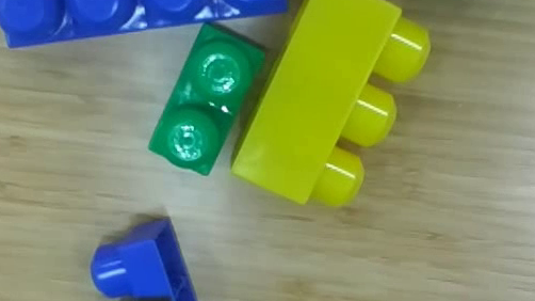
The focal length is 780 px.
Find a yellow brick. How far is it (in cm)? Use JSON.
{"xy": [350, 43], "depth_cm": 33.5}
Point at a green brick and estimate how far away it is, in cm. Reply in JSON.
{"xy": [222, 64], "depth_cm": 33.7}
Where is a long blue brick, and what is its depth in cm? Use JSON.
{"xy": [136, 265], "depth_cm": 37.0}
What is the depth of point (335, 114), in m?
0.344
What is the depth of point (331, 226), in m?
0.394
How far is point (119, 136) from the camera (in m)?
0.382
